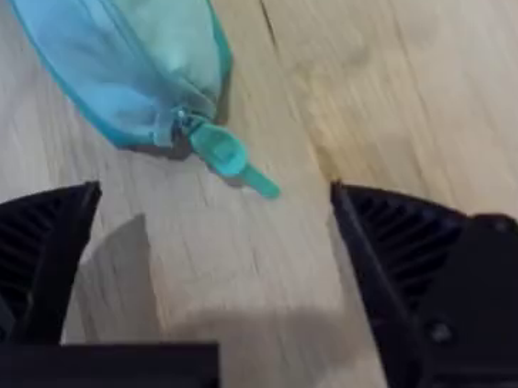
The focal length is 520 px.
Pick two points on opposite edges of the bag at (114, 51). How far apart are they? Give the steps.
Real size: about 8.3 cm
Opposite edges: (57, 80), (209, 4)
Size in the image = sqrt((209 - 57)^2 + (80 - 4)^2) = 170 px
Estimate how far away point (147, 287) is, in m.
0.261
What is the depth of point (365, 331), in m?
0.251
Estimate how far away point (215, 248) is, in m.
0.263
